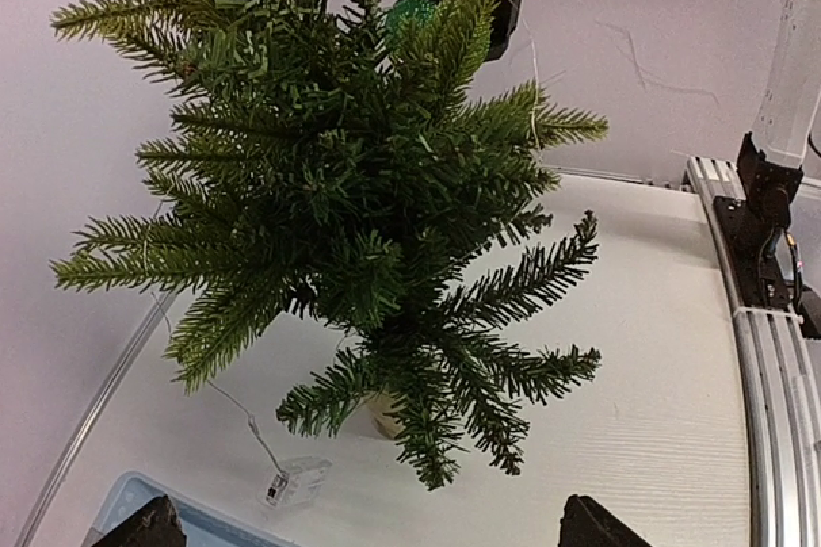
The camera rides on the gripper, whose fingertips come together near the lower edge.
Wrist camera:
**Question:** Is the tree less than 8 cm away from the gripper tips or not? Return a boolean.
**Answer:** False

